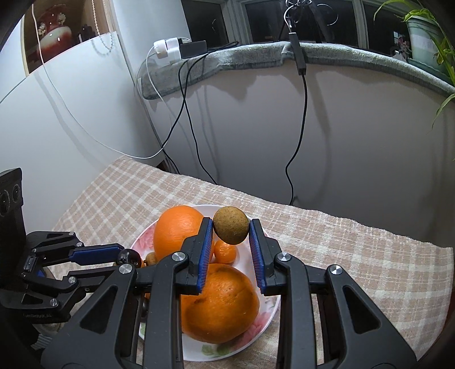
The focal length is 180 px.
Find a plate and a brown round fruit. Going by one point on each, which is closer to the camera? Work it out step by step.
Plate: pixel (139, 245), depth ~ 19.1 cm
Brown round fruit: pixel (231, 223), depth ~ 11.3 cm
Depths: 11.3 < 19.1
Answer: brown round fruit
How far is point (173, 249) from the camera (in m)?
0.144
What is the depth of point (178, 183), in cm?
31.1
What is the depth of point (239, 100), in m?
0.328
